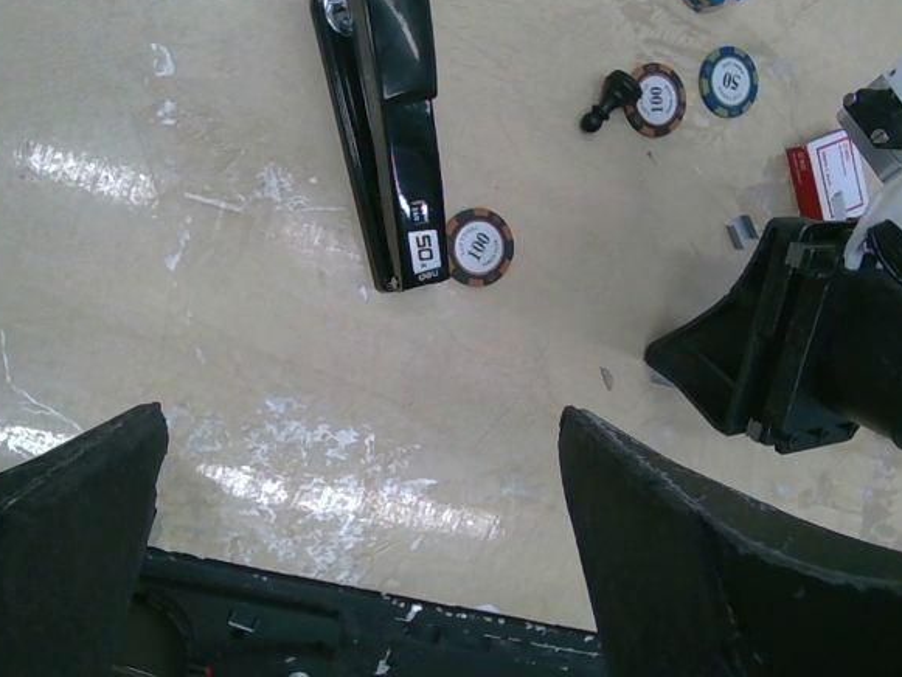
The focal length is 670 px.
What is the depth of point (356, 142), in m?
0.310
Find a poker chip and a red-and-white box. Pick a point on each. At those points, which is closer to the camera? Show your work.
Poker chip: at (482, 246), depth ≈ 34.0 cm
Red-and-white box: at (829, 180), depth ≈ 38.8 cm
Compare the depths: 34.0 < 38.8
Closer to the camera: poker chip
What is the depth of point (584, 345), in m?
0.365
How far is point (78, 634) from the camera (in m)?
0.104
